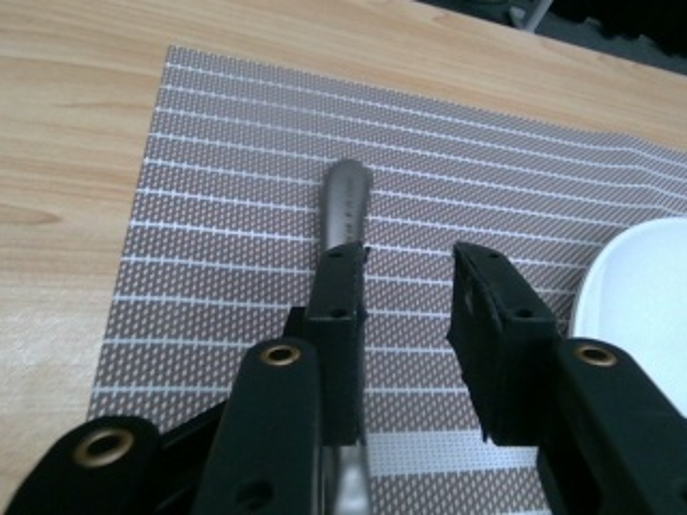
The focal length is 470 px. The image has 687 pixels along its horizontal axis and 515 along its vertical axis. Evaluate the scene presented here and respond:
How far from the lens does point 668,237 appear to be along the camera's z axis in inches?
7.32

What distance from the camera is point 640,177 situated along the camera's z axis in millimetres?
233

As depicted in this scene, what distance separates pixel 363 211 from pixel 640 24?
7.484 ft

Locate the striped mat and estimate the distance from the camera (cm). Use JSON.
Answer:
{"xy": [230, 215], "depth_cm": 15.5}

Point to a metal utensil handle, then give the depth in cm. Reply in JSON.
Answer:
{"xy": [344, 202], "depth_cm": 16.1}

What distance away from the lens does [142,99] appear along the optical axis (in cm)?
17.2

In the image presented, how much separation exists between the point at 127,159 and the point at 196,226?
3.4 centimetres

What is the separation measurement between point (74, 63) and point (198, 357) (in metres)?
0.122

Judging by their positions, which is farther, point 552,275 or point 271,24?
point 271,24

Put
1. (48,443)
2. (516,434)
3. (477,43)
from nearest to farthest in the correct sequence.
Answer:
(516,434) → (48,443) → (477,43)

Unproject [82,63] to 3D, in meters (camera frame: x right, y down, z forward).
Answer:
(-0.095, -0.071, 0.173)

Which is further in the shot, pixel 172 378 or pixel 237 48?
pixel 237 48

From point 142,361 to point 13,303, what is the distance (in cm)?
3.6

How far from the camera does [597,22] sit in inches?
72.83

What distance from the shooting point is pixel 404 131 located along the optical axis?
0.202m

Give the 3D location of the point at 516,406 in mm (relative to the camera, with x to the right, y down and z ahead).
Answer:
(28, 25, 75)

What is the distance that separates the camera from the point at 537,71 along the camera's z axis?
26.4 centimetres

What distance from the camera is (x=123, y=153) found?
15.7cm

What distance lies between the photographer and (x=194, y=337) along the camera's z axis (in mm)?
131
